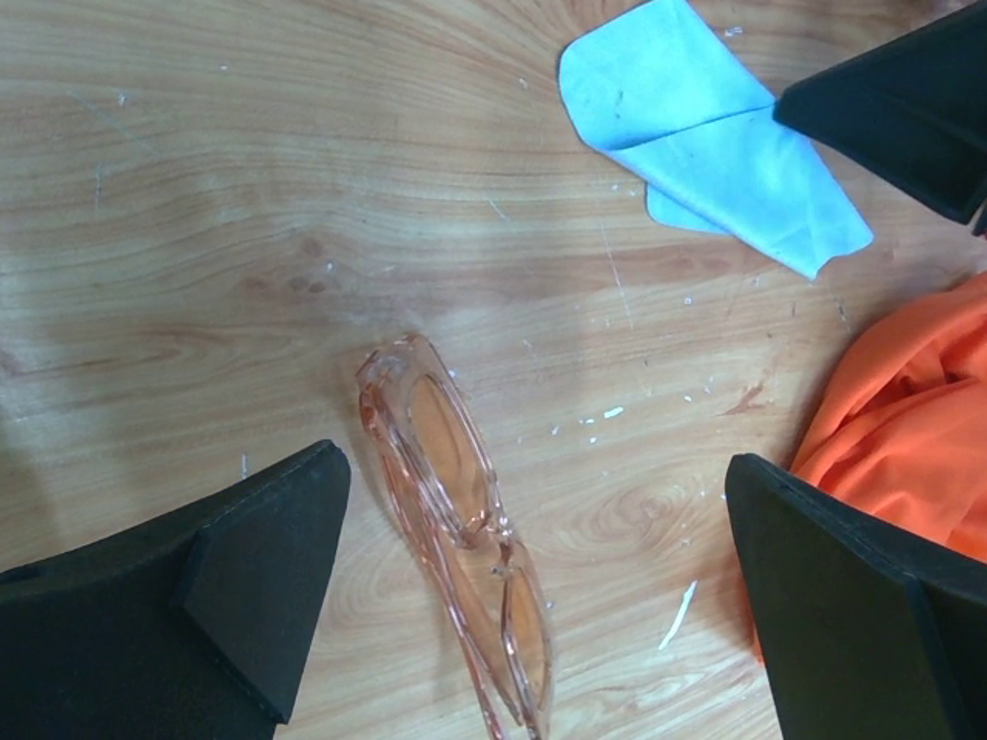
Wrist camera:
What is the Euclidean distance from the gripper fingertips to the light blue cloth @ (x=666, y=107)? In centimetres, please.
15.5
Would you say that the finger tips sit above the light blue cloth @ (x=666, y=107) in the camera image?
no
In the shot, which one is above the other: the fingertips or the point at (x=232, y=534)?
the fingertips
